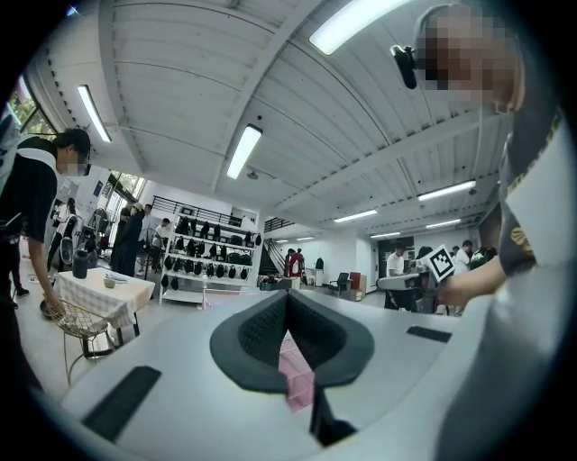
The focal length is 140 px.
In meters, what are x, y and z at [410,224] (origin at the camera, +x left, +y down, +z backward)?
(-4.665, -0.069, -4.077)

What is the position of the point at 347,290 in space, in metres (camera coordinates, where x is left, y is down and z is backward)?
(-2.166, 2.287, -4.349)

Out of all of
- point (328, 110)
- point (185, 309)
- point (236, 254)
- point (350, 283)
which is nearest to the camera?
point (328, 110)

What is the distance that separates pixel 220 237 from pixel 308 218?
10.162 feet

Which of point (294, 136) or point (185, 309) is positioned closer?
point (294, 136)

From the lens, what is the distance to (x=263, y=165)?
7.799ft

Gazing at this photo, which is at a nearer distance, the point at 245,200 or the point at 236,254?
the point at 236,254

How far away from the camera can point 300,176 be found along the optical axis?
2607 millimetres

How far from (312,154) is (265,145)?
0.753m

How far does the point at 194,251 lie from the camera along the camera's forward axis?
2419mm

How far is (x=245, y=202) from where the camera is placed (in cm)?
375.5

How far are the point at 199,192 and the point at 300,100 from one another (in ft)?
10.176

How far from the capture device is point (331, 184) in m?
2.457

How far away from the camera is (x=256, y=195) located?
11.815ft

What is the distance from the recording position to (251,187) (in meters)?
3.206

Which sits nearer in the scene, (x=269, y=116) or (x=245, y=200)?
(x=269, y=116)

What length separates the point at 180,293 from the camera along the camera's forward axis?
2337mm

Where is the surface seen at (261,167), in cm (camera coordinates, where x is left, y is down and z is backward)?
(46.8, -112.6, -242.3)

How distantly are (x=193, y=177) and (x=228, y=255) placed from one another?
2.083 metres

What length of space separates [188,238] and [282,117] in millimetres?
2661

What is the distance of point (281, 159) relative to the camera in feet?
7.248

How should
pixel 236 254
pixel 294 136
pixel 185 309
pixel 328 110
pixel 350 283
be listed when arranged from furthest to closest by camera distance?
pixel 350 283 → pixel 236 254 → pixel 185 309 → pixel 294 136 → pixel 328 110

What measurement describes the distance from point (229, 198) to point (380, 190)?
3770 millimetres
